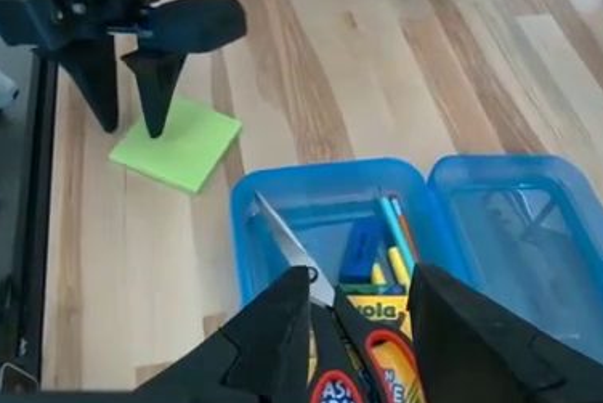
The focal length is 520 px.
**Question:** Is the closest approach of the TCP's axis to the yellow-green crayon box at (382, 309) within 0.05 m?
**Answer:** No

**Question:** The blue eraser at (364, 235): left or right of the hand?
**Answer:** Relative to my fingers, the blue eraser at (364, 235) is on my right.

**Question:** How much distance separates the camera from the blue eraser at (364, 235), in meters?
**Answer:** The blue eraser at (364, 235) has a depth from the camera of 0.373 m.

**Question:** What's the straight-line gap from fingertip to the red-handled scissors at (343, 390), in meters?
**Answer:** The distance separating the red-handled scissors at (343, 390) from the fingertips is 0.193 m.

**Question:** For this image, determine the depth of the yellow-green crayon box at (382, 309). Use meters.
**Answer:** The camera sees the yellow-green crayon box at (382, 309) at a depth of 0.314 m.

